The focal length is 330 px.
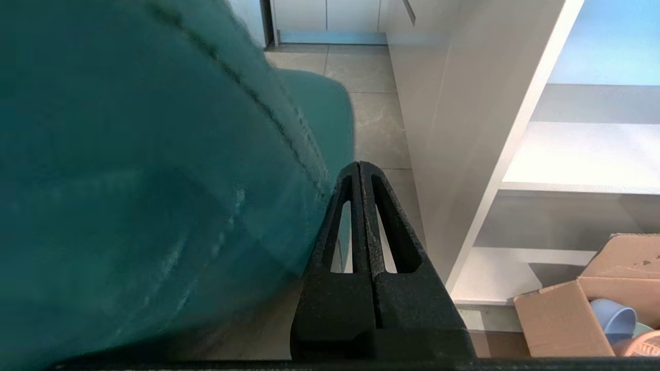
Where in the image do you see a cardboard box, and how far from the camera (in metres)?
[577,315], 0.621 metres

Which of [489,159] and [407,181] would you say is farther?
[407,181]

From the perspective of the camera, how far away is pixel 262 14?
1987 mm

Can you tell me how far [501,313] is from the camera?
0.823 metres

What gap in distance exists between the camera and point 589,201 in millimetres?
919

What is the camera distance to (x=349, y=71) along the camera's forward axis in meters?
1.840

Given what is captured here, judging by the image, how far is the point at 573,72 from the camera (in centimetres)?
71.5

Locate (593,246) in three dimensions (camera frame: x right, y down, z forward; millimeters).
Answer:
(658, 153, 828)

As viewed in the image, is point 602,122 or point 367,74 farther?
point 367,74

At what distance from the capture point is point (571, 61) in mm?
700

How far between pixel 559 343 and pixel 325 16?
2038 mm

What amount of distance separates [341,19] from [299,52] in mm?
341

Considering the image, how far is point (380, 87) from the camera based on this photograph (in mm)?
1702

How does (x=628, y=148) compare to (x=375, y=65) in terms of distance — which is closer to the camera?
(x=628, y=148)

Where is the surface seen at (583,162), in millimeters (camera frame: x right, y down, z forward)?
(401, -37, 525)

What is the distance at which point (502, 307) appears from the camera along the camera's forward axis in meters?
0.830

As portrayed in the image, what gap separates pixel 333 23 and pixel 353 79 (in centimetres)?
54.9

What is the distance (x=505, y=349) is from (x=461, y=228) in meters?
0.365
